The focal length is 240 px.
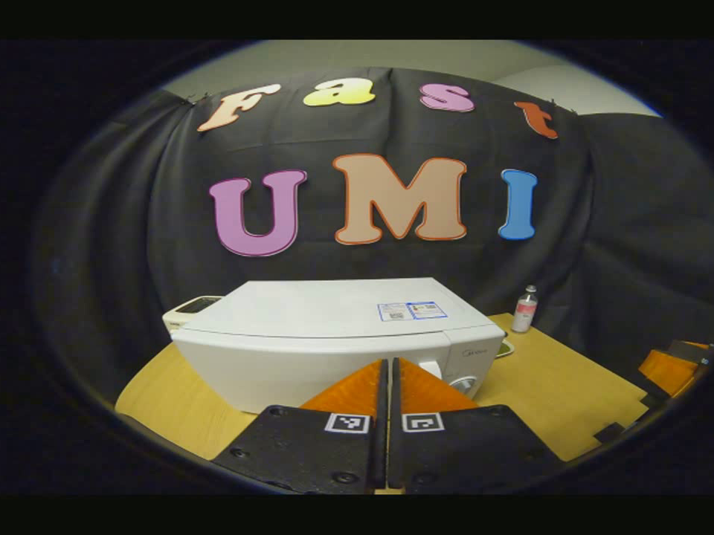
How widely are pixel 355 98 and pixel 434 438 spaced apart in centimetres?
76.9

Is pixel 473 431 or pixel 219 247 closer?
pixel 473 431

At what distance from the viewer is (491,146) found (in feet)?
1.705

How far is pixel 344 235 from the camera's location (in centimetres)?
58.3

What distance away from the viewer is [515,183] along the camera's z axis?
53.9 centimetres

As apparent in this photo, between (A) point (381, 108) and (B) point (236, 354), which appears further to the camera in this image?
(A) point (381, 108)

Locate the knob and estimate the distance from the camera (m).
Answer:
[463,384], 0.233 m

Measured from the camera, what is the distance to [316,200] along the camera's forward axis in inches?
22.15

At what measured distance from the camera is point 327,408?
0.088 metres

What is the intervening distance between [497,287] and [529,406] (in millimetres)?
455

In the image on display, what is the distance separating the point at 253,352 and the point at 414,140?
0.632m

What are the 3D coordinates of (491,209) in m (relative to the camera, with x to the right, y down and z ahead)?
(0.383, -0.195, 0.584)

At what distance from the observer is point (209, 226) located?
59.5 cm

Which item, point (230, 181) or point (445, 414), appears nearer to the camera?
point (445, 414)

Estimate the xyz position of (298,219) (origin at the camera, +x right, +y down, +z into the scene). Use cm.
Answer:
(-15.0, -13.7, 57.8)

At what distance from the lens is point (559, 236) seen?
53.2 centimetres

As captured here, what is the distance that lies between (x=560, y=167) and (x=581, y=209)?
0.578ft

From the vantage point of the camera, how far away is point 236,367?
217mm

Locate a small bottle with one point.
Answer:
[526,307]

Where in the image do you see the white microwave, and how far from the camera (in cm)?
(336, 338), 22.7 cm
